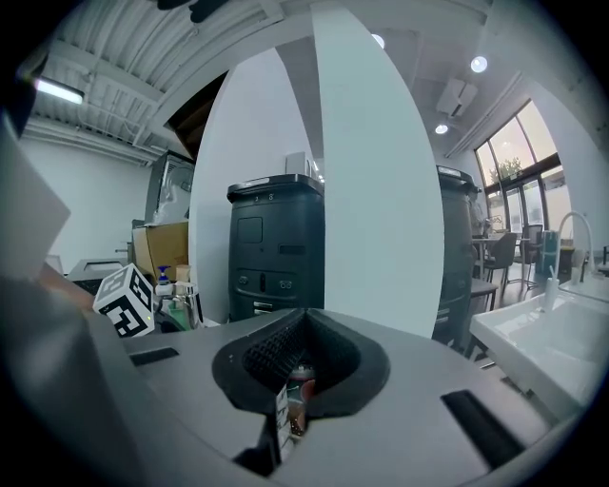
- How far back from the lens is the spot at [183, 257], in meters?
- Around 0.725 metres
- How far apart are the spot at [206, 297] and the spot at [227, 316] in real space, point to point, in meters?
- Around 0.239 metres
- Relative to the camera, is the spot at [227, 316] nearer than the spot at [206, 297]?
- No
